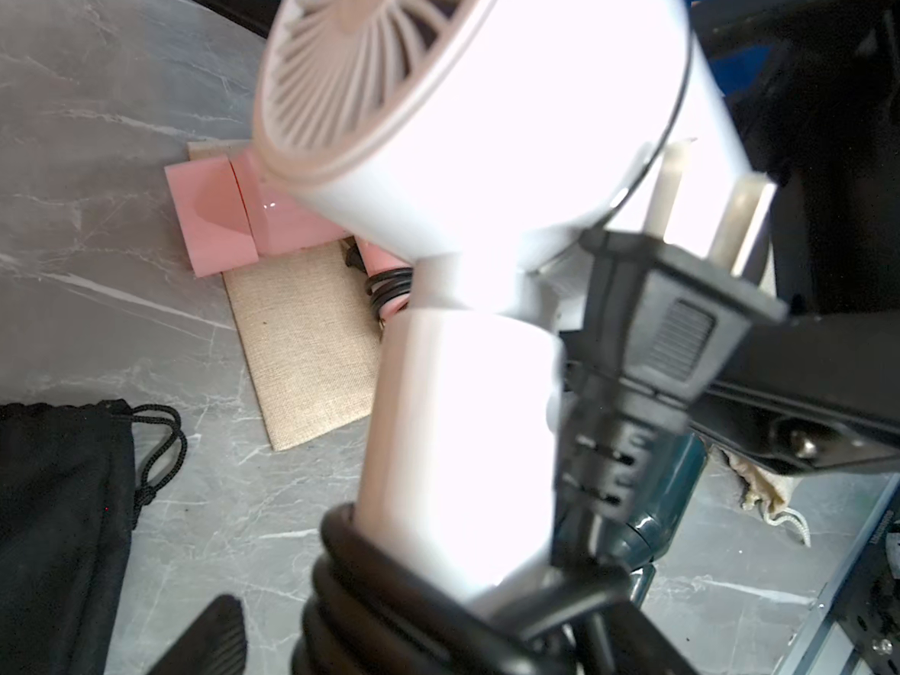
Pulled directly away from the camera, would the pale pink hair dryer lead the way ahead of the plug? yes
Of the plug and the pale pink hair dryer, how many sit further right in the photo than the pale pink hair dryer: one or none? one
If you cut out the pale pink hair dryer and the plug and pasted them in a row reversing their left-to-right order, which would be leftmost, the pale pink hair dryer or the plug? the plug
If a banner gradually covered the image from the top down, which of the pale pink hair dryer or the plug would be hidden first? the pale pink hair dryer
